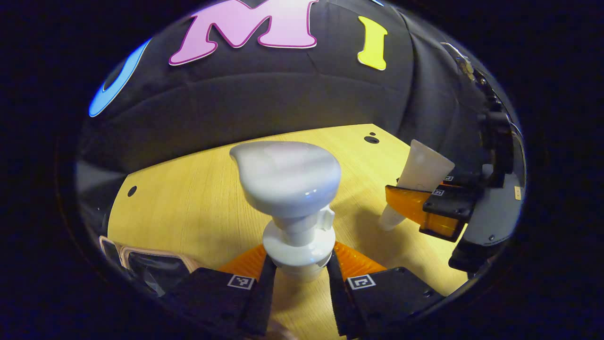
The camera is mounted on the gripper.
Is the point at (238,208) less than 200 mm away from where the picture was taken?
no

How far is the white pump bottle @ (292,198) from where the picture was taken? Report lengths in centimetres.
5.6 cm

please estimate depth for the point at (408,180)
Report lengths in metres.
0.170 m

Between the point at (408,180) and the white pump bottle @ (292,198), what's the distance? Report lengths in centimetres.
18.2 cm

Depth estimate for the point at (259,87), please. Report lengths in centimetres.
31.4 cm

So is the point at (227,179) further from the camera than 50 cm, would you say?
no

